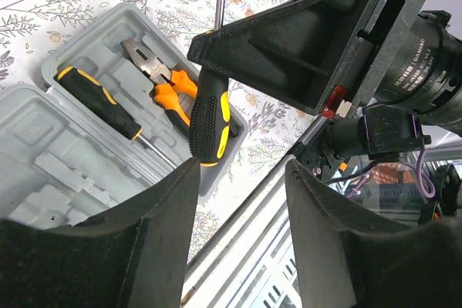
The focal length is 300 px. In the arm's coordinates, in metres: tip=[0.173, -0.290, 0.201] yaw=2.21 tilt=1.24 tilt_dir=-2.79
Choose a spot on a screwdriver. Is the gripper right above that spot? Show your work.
Screwdriver: pixel (78, 82)
Spot straight below the gripper: (120, 184)
Gap right in the image ≈ -0.052 m
Gap up in the image ≈ 0.082 m
Image right, in the arm's axes = (cos(yaw), sin(yaw)) = (cos(2.21), sin(2.21)) = (-0.597, 0.803)
Image up, in the arm's axes = (-sin(yaw), cos(yaw)) = (-0.803, -0.597)
Move = gap right × image right + gap up × image up = -0.052 × (-0.597, 0.803) + 0.082 × (-0.803, -0.597) = (-0.035, -0.091) m
New position = tip + move = (0.173, -0.290) + (-0.035, -0.091) = (0.138, -0.381) m
Distance to move = √((-0.035)² + (-0.091)²) = 0.097 m
Lined up (within 0.02 m)? 0.097 ≥ 0.02, so no
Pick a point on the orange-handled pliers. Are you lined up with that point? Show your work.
Orange-handled pliers: pixel (170, 82)
Spot straight below the gripper: (120, 184)
Gap right in the image ≈ 0.036 m
Gap up in the image ≈ 0.108 m
Image right, in the arm's axes = (cos(yaw), sin(yaw)) = (cos(2.21), sin(2.21)) = (-0.597, 0.803)
Image up, in the arm's axes = (-sin(yaw), cos(yaw)) = (-0.803, -0.597)
Move = gap right × image right + gap up × image up = 0.036 × (-0.597, 0.803) + 0.108 × (-0.803, -0.597) = (-0.108, -0.036) m
New position = tip + move = (0.173, -0.290) + (-0.108, -0.036) = (0.065, -0.326) m
Distance to move = √((-0.108)² + (-0.036)²) = 0.114 m
Lined up (within 0.02 m)? 0.114 ≥ 0.02, so no
